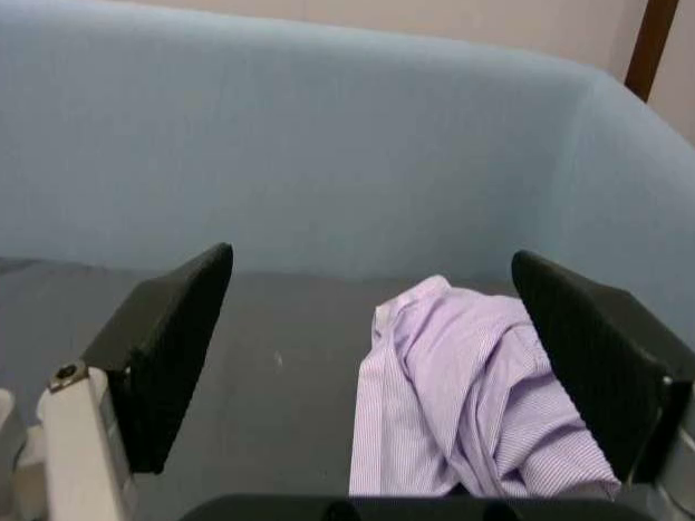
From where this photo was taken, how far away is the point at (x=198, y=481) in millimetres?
335 millimetres.
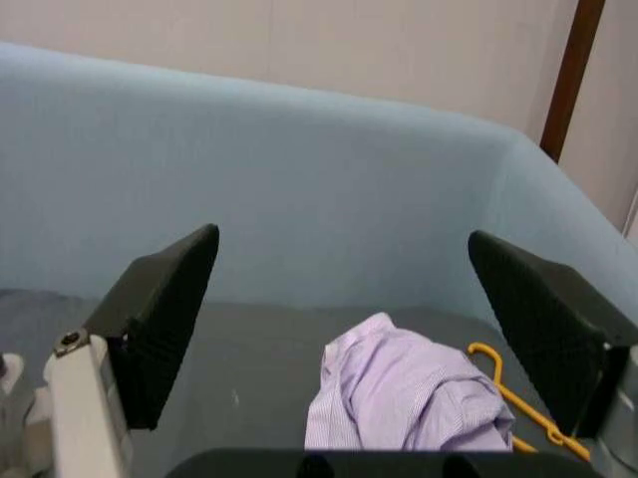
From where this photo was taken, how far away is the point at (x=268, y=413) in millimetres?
445 millimetres.
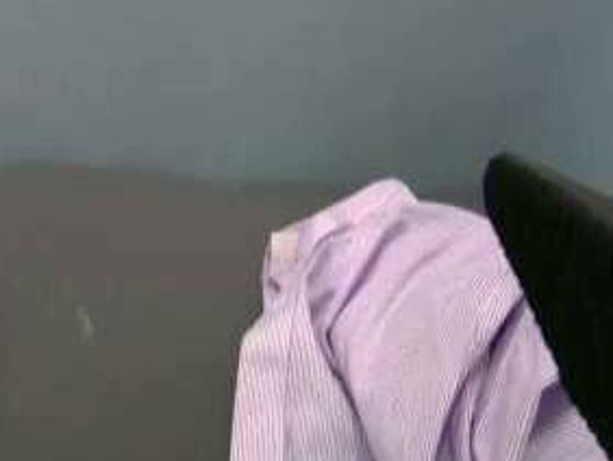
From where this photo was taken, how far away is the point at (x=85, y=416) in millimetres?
403 millimetres.
